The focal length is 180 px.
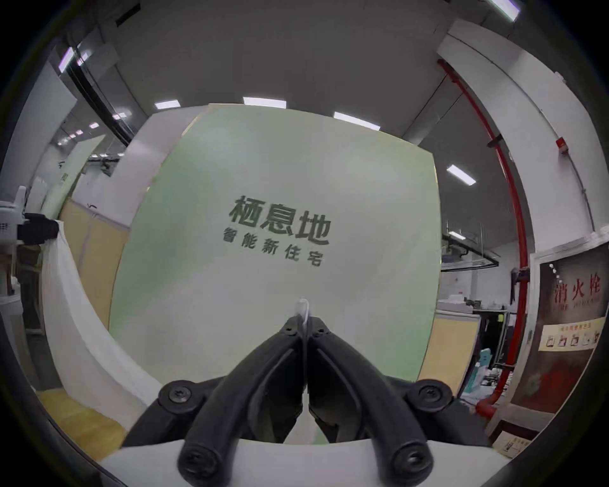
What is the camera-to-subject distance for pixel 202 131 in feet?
2.007

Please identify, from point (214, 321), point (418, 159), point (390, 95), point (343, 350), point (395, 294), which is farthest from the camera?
point (390, 95)

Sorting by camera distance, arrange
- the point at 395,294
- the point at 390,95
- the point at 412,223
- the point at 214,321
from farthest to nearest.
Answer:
the point at 390,95, the point at 412,223, the point at 395,294, the point at 214,321

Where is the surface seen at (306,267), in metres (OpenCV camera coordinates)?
(0.005, 0.066, 0.494)

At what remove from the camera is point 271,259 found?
49.1cm

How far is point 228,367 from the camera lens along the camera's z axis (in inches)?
15.20

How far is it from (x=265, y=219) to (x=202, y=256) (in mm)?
218

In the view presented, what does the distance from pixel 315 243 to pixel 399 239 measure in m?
0.285

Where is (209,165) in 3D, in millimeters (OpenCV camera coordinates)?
(-349, -290, 562)

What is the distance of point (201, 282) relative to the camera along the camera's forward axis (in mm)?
447

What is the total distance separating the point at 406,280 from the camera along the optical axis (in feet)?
1.668

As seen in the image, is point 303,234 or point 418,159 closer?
point 303,234

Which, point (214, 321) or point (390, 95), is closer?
point (214, 321)

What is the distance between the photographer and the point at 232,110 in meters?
0.668

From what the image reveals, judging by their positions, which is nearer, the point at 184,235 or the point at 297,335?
the point at 297,335

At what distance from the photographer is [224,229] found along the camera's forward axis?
19.69 inches

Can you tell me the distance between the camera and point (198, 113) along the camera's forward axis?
65.7 centimetres

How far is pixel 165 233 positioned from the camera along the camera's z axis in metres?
0.471

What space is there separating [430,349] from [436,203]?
0.580 metres

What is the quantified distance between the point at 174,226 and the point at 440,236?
3.118ft

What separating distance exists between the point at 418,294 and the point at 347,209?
36.8 centimetres

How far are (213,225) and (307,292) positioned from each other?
0.340 meters

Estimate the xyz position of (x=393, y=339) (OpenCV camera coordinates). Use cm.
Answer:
(26.8, 28.6, 44.9)
